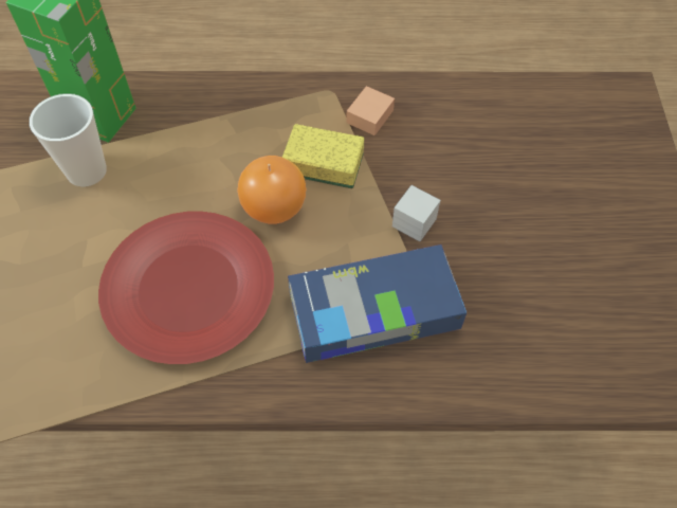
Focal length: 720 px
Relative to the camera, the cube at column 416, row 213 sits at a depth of 0.833 m.
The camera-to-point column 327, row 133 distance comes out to 0.901 m.
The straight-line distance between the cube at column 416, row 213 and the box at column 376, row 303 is 0.128 m.
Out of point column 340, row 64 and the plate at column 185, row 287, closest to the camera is the plate at column 185, row 287.
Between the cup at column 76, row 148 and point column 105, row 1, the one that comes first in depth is the cup at column 76, row 148.
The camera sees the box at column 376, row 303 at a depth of 0.771 m.
